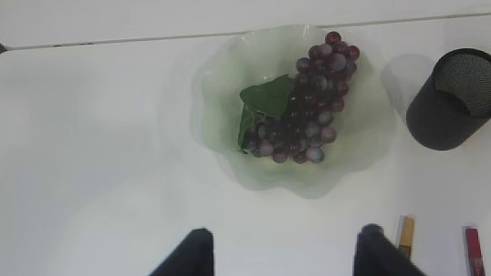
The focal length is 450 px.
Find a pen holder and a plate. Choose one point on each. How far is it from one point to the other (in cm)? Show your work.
Pen holder: at (458, 98), depth ≈ 57.2 cm
Plate: at (211, 109), depth ≈ 52.1 cm
Gap in the image plane ≈ 30.7 cm
Depth gap = 57.2 − 52.1 = 5.1 cm
Distance = √(gap in the image plane² + depth gap²) = √(30.7² + 5.1²) = 31.1 cm
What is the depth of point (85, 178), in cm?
53.9
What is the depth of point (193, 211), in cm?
52.6
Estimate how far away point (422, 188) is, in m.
0.539
